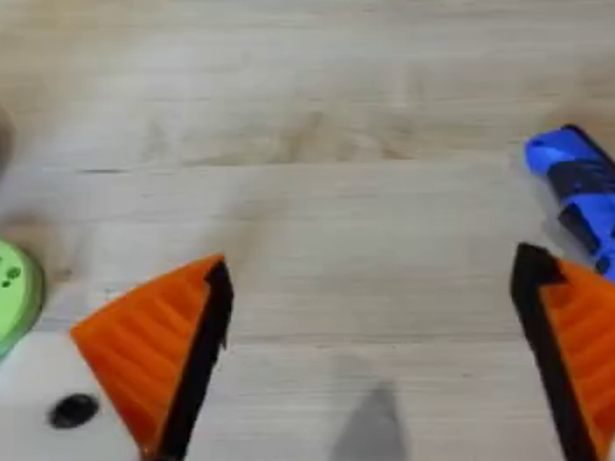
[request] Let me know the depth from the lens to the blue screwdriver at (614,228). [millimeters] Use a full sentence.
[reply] The blue screwdriver at (614,228) sits 392 mm from the camera.
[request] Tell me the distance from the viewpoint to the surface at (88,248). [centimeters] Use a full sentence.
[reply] The z-distance from the camera to the surface at (88,248) is 48.8 cm.
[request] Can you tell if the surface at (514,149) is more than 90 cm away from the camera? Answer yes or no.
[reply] No
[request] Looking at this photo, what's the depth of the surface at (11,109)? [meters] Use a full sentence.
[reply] The surface at (11,109) sits 0.560 m from the camera.
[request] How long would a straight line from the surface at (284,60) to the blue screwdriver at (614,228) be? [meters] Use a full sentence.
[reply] The segment joining the surface at (284,60) and the blue screwdriver at (614,228) has a length of 0.293 m.
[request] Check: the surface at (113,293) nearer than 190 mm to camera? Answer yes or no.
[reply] No
